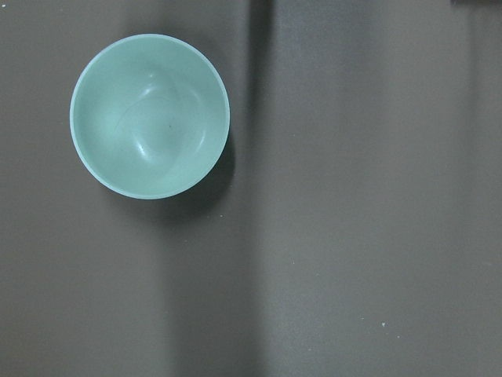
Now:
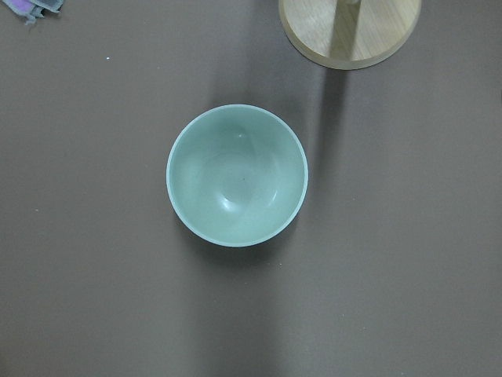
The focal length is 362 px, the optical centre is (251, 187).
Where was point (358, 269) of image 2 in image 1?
[305, 212]
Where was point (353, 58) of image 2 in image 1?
out of view
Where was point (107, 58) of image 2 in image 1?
[4, 5]
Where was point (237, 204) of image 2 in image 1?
[165, 155]
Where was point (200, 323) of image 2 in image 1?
[142, 289]
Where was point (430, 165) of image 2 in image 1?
[376, 86]
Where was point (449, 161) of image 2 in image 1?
[396, 79]
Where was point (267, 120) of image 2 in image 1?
[178, 50]
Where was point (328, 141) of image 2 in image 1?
[260, 72]
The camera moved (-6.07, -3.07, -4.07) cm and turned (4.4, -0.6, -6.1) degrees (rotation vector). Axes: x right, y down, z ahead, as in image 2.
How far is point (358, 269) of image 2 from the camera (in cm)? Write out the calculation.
In image 1: (305, 212)
Lens distortion: small
Without the rotation = (305, 212) rotated by (-4.4, 0.6, 6.1) degrees = (305, 246)
Parallax in x = 305 - 358 = -53 px
Pixels from centre = 305 - 251 = 54 px
Depth = (focal length · move right - pixels from centre · move ahead) / parallax = (362 · (-6.07) - 54 · (-4.07)) / (-53) = (-2197.34 - (-219.78)) / (-53) = -1977.56 / (-53) = 37.3 cm
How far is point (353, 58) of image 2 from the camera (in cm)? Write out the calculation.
In image 1: out of view, so can't triangulate
Estimated depth ≈ 38.3 cm
